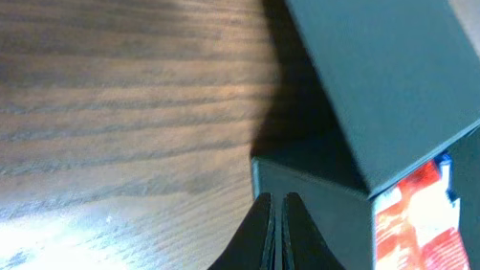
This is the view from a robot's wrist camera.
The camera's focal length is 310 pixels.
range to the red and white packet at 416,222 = 18 cm
